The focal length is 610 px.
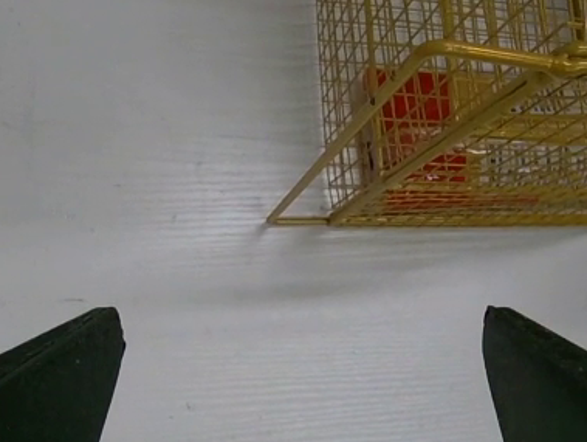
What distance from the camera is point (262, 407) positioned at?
1.073 ft

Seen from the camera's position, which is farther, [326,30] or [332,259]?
[326,30]

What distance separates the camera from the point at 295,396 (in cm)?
33.2

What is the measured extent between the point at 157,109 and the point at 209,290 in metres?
0.106

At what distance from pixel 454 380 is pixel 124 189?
219 millimetres

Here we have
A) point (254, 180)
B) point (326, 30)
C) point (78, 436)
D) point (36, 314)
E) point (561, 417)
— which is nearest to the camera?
point (561, 417)

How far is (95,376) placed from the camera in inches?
5.33

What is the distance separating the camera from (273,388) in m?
0.330

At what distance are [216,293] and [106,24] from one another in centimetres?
16.3

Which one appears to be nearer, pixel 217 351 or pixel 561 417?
pixel 561 417

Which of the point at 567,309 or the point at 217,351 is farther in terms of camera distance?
the point at 567,309

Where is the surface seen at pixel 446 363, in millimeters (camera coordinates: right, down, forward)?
(92, 85, 355)

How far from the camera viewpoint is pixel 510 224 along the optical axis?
382mm

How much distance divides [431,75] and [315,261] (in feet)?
0.430

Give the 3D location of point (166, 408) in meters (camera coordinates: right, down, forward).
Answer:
(-0.067, 0.099, 0.316)

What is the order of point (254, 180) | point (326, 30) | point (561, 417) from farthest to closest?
1. point (326, 30)
2. point (254, 180)
3. point (561, 417)

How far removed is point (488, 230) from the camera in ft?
1.240

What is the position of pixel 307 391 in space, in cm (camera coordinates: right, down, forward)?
(0.8, 9.5, 33.4)

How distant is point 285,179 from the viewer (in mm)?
356

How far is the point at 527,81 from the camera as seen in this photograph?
0.162 m

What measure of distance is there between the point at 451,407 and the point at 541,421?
0.851 ft

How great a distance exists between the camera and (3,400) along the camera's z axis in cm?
9.9

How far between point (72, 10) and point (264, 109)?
0.387 feet
